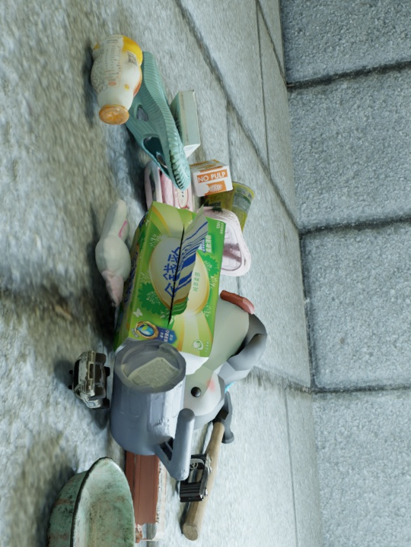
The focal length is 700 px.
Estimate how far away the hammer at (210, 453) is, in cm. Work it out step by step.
Opposite edges: (230, 396), (186, 538)
Physical span across the line of sight ≈ 24.4 cm
Apparent span = √((230 - 186)² + (538 - 396)²) = 149 px
Distance from the camera = focal length × physical span / apparent span = 700 × 24.4 / 149 = 114.6 cm
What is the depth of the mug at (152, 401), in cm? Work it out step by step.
Opposite edges: (129, 340), (182, 480)
Physical span across the line of sight ≈ 16.3 cm
Apparent span = √((182 - 129)² + (480 - 340)²) = 150 px
Distance from the camera = focal length × physical span / apparent span = 700 × 16.3 / 150 = 76.1 cm
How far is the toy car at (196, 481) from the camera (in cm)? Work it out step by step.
Opposite edges: (197, 453), (190, 502)
Physical span across the line of sight ≈ 7.3 cm
Apparent span = √((197 - 190)² + (502 - 453)²) = 49 px
Distance from the camera = focal length × physical span / apparent span = 700 × 7.3 / 49 = 104.3 cm
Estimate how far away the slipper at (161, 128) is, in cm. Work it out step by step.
Opposite edges: (142, 51), (187, 187)
Physical span across the line of sight ≈ 20.1 cm
Apparent span = √((187 - 142)² + (187 - 51)²) = 143 px
Distance from the camera = focal length × physical span / apparent span = 700 × 20.1 / 143 = 98.4 cm
